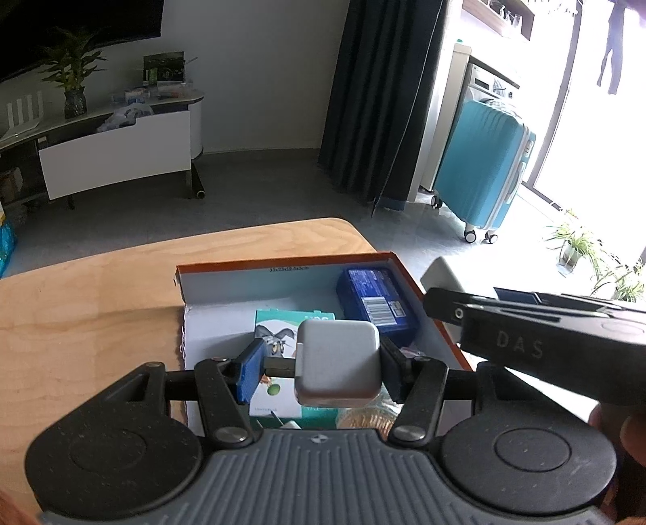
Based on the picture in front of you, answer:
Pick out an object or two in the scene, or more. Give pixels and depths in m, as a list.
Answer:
- dark curtain (384, 101): 1.007 m
- open orange-rimmed cardboard box (282, 263): 0.279 m
- teal suitcase (484, 170): 1.065 m
- wooden table (81, 323): 0.229 m
- small white square charger (339, 363): 0.122 m
- white TV cabinet (117, 153): 0.771 m

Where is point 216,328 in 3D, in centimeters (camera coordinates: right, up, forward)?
(-9.6, -4.7, 25.8)

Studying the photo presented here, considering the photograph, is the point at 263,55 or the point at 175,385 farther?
the point at 263,55

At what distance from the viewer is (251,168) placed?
4.622 feet

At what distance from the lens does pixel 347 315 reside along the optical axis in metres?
0.29

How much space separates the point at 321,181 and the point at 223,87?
0.67m

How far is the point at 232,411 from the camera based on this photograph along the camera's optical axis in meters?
0.07

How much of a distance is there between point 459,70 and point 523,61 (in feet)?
4.19

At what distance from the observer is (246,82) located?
117.0cm

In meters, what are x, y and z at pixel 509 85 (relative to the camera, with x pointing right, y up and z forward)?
(1.082, 1.104, 1.225)

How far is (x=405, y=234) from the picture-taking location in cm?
116.6

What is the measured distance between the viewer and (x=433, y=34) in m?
0.78

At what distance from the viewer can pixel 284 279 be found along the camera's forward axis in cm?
28.8

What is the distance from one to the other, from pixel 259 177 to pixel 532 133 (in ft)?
4.03

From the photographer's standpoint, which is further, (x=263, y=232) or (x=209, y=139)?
(x=209, y=139)

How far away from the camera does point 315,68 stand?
1.23 meters

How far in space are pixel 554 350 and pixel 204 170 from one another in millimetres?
1510

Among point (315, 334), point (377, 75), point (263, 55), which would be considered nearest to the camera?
point (315, 334)
